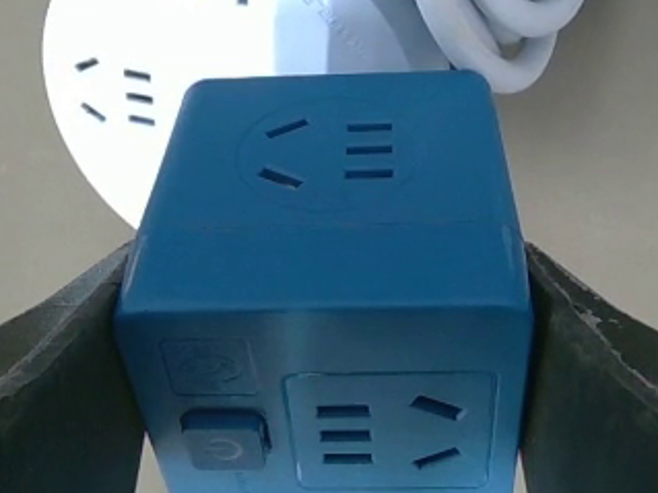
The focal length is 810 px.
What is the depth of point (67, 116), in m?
0.21
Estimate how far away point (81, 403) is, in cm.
9.8
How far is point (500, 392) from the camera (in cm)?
11.4
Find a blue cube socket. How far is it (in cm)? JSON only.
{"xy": [324, 316], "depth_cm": 10.8}
